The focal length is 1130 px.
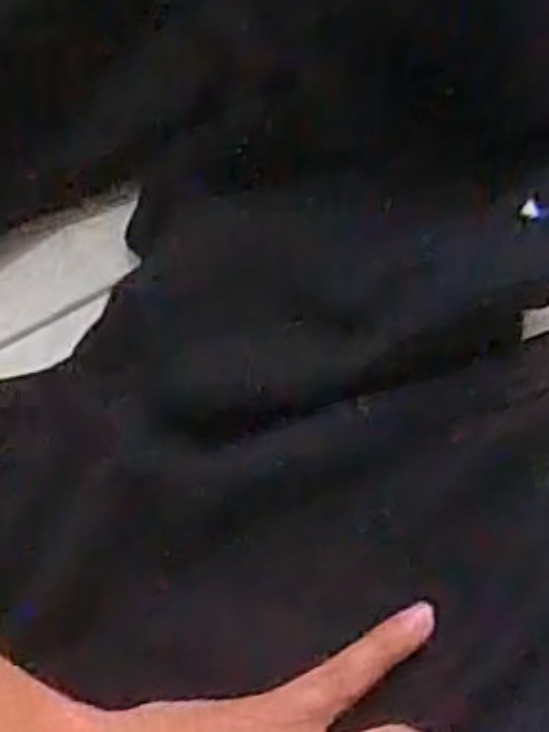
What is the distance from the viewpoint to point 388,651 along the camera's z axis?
0.391 metres

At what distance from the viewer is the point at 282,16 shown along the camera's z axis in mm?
415

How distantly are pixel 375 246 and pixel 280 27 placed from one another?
85 millimetres

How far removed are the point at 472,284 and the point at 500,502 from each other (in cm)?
8.0

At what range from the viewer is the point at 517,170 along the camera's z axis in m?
0.422

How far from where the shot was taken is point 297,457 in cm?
40.9

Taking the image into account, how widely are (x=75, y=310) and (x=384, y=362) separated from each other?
122mm

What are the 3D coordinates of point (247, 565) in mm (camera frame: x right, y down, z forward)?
(-10, 72, 399)

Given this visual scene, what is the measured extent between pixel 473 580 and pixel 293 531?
0.220 feet

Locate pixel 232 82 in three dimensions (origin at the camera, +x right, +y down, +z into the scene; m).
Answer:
(-0.015, -0.104, 0.427)

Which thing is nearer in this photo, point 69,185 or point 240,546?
point 240,546

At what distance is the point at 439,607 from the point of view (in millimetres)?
398

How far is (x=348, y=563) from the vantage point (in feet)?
1.307

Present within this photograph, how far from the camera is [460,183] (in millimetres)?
426

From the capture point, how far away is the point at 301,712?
37.4cm

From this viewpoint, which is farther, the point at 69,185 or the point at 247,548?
the point at 69,185

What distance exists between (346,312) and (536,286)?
0.227 ft

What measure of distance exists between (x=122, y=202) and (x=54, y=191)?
0.086ft

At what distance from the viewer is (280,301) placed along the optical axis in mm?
428

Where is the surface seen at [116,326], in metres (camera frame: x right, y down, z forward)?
(-0.060, -0.015, 0.435)
